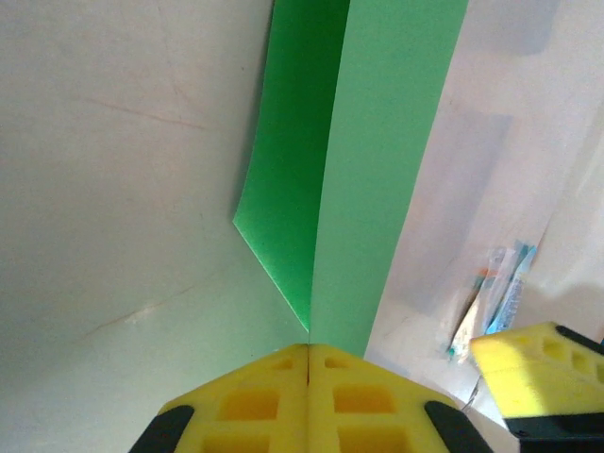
Question: To center the gripper's aim on the green paper @ (277,211), which vertical direction in the camera picture?
[A] down
[B] up
Answer: B

Question: how far left or right do the fingers have to go to be in line with the green paper @ (277,211)
Answer in millimeters.
Answer: left by 9 mm

Question: Forward distance along the tool axis, fingertips to the green paper @ (277,211)?
[A] 34 mm
[B] 53 mm
[C] 21 mm
[D] 14 mm
Answer: A

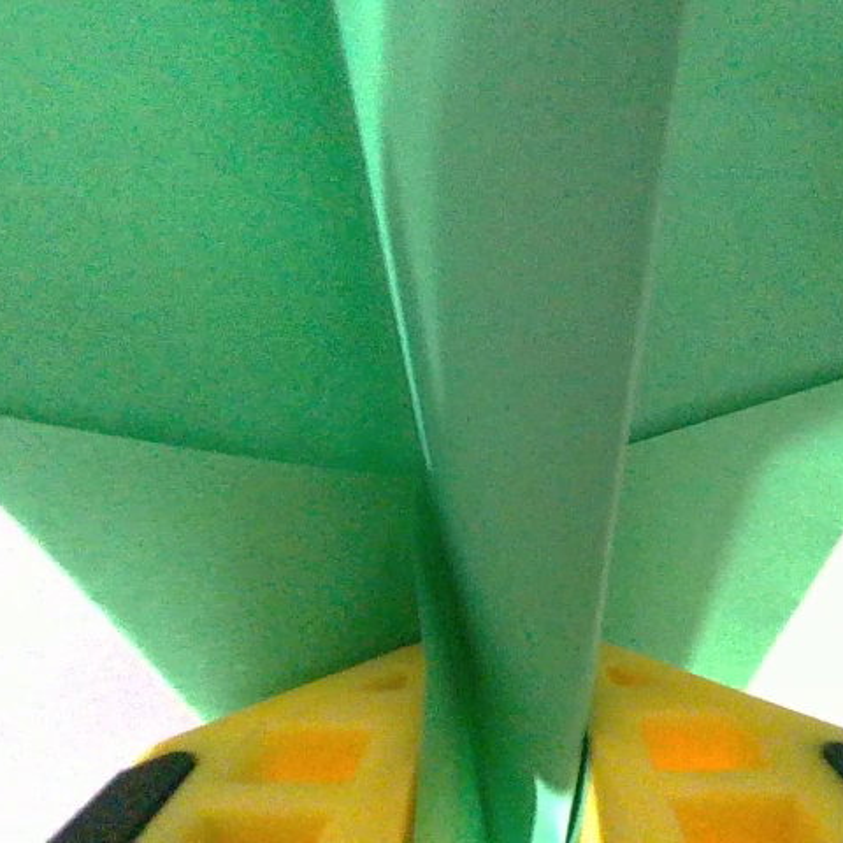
Question: To center the gripper's aim on the green paper @ (259,578), which vertical direction in the camera picture?
[A] up
[B] down
Answer: A

Question: how far left or right do the fingers have to go to be in line with the green paper @ (259,578)
[A] right by 29 mm
[B] left by 29 mm
Answer: B

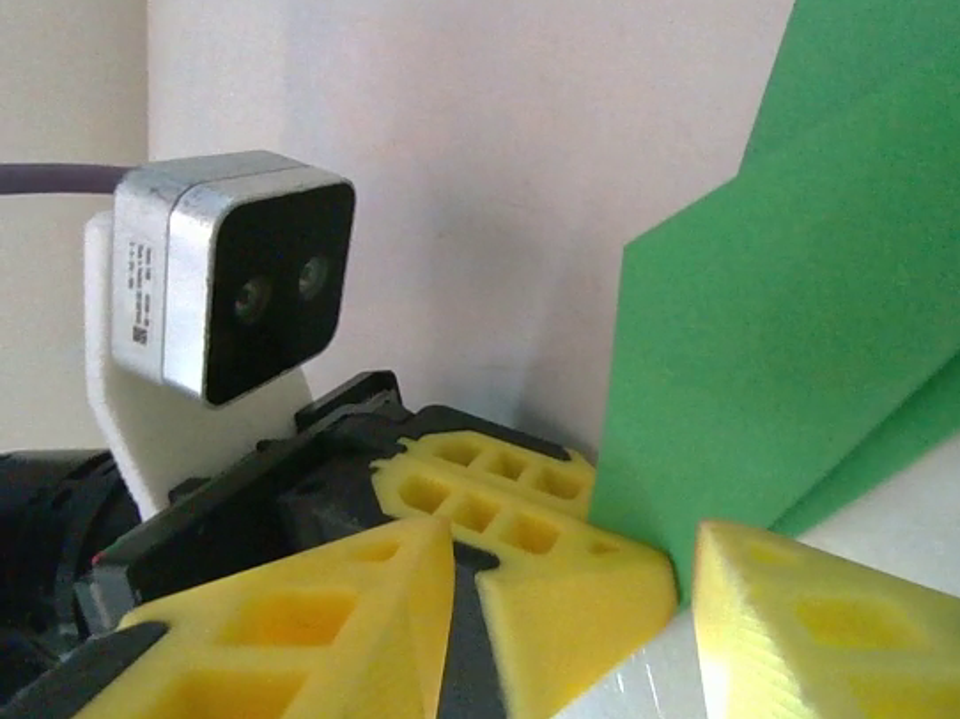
Question: To center the gripper's aim on the green paper @ (789,309), which vertical direction in the camera picture?
[A] down
[B] up
Answer: B

Question: how far left or right do the fingers have to go to be in line with the green paper @ (789,309)
[A] right by 35 mm
[B] left by 35 mm
Answer: A

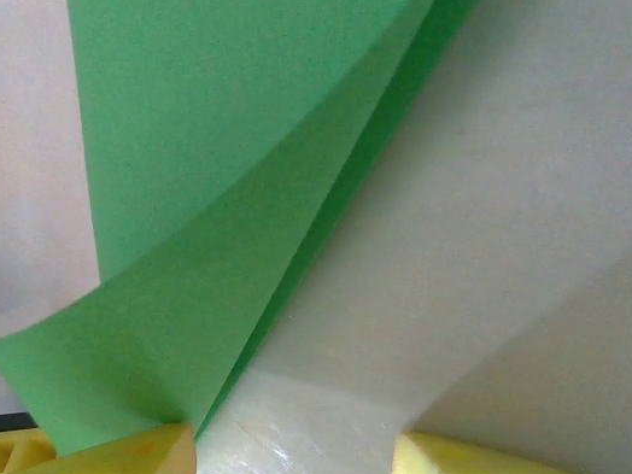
Question: To center the gripper's aim on the green paper @ (241,109), which vertical direction in the camera picture?
[A] up
[B] down
Answer: A

Question: how far left or right do the fingers have to go to be in line with the green paper @ (241,109)
Answer in millimeters.
Answer: left by 11 mm

